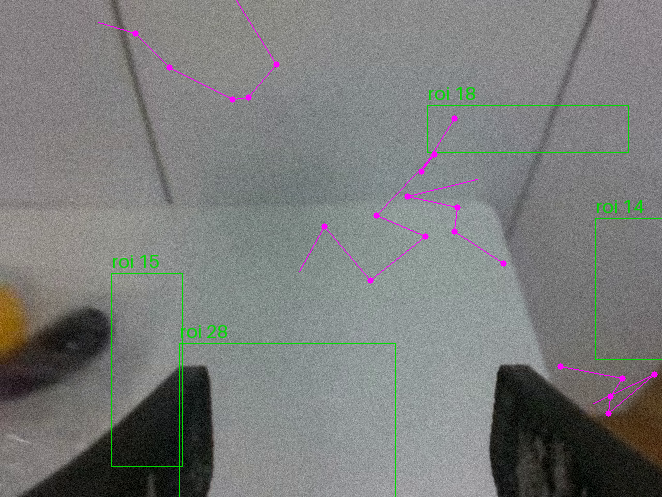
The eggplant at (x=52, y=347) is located 17.0 in from the end effector's fingertips.
